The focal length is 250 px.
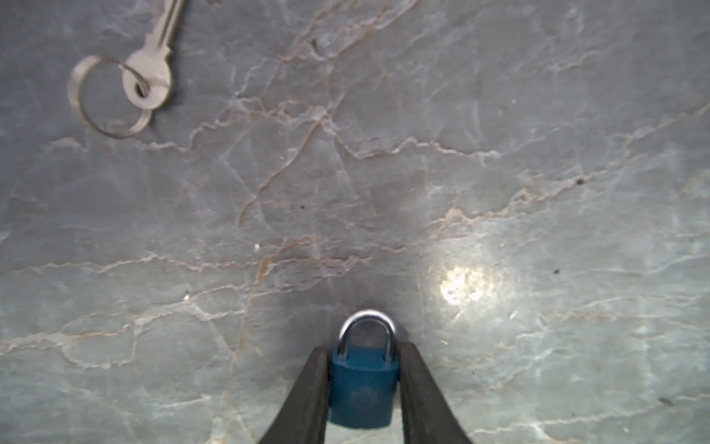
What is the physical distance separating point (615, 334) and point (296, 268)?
0.123 m

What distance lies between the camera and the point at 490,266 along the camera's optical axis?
9.0 cm

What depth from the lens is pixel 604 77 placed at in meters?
0.077

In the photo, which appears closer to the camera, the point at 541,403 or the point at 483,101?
the point at 483,101

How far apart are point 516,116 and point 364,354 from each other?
9.2 centimetres

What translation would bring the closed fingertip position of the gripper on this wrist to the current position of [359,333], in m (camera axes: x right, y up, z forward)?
(0.001, 0.010, 0.001)

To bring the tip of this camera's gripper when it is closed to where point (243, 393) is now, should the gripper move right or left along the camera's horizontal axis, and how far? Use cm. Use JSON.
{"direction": "left", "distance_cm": 4.7}

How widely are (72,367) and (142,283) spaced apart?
4.9 centimetres

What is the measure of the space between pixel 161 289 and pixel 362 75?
10.2 centimetres

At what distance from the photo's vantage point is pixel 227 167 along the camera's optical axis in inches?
3.32

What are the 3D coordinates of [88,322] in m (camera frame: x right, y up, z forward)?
(-0.105, -0.038, 0.096)

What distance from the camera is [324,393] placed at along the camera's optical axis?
84 mm

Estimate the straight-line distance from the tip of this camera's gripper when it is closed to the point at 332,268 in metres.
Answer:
0.035

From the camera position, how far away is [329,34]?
7.6 centimetres

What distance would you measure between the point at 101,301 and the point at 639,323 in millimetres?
203

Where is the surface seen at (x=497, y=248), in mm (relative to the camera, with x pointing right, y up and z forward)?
(49, -10, 88)

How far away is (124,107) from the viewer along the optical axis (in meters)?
0.081

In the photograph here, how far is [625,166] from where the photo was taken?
3.25 inches

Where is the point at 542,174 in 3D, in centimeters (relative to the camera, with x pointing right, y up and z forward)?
(6.1, 1.4, 8.3)

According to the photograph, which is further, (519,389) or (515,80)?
(519,389)

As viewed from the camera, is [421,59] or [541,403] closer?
[421,59]

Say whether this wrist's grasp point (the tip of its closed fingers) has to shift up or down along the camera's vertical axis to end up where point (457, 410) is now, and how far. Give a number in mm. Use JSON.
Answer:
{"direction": "down", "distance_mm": 22}

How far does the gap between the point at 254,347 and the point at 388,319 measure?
0.053 meters

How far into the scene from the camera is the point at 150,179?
0.280 feet

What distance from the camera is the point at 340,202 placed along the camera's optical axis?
8.6 cm
